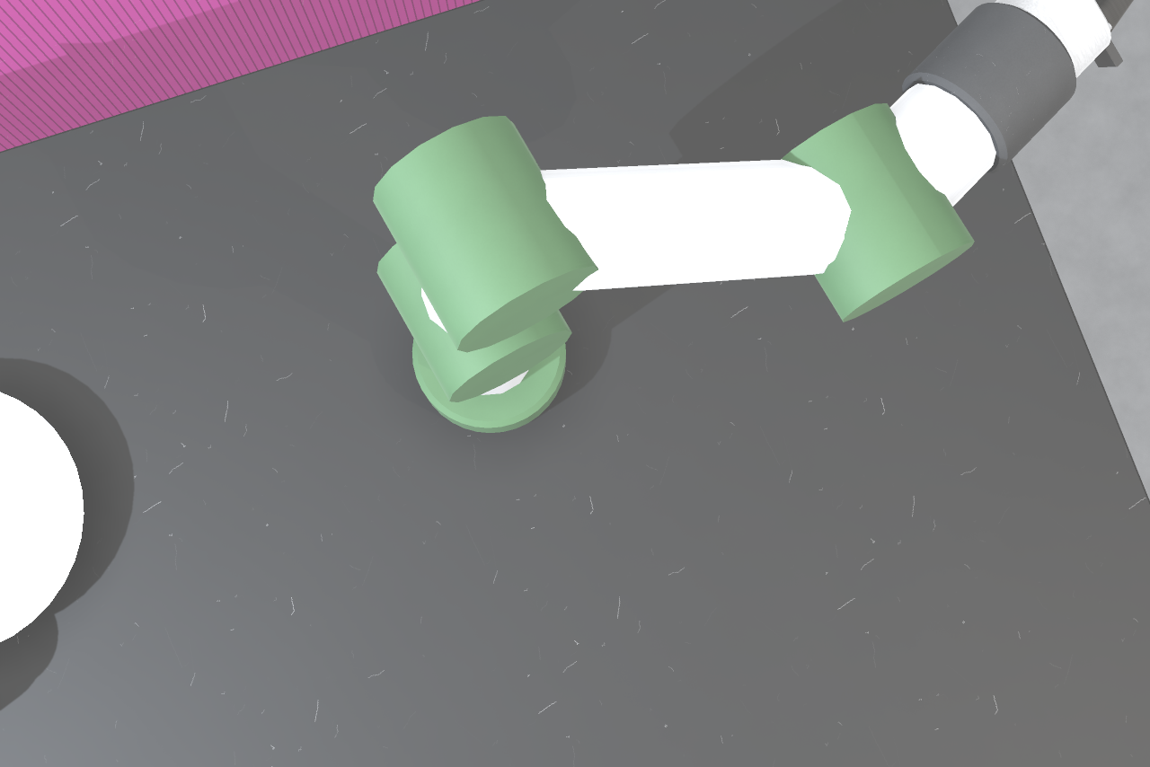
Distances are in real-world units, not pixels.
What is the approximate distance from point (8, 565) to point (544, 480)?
14.83 inches

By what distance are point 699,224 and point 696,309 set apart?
1.018 feet

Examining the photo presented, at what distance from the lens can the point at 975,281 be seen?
1.015 meters

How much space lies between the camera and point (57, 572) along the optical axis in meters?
0.954

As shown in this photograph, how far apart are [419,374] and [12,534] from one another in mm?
306

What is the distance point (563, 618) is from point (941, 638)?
26.2cm

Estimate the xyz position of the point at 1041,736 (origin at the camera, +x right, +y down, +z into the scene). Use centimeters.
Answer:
(32.0, 24.2, 96.3)

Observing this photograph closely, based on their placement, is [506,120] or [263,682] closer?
[506,120]

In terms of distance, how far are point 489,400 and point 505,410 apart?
1.3 cm

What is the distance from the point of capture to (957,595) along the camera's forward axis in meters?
0.978

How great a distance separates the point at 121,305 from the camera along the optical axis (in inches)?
39.72

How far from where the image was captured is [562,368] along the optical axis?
3.185 ft

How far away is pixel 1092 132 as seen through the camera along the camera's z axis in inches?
75.94

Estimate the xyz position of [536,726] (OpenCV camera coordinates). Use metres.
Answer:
(-0.026, 0.235, 0.962)

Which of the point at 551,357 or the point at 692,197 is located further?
the point at 551,357

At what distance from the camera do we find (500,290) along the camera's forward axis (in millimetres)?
659

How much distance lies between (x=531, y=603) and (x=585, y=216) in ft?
1.229

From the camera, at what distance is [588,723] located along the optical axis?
963 millimetres

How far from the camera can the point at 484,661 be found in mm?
969

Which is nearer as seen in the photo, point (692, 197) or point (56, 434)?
point (692, 197)

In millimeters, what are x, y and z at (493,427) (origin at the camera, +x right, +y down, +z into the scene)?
(-56, 30, 964)
